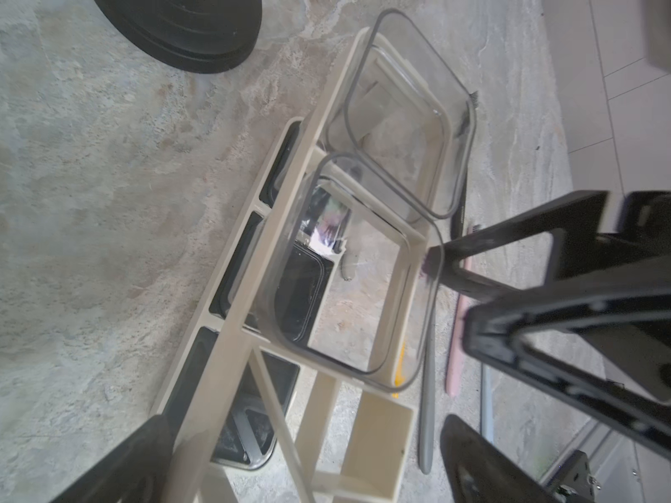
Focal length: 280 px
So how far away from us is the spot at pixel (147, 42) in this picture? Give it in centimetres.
around 16.6 centimetres
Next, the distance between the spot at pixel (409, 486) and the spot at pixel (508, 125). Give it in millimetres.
around 440 millimetres
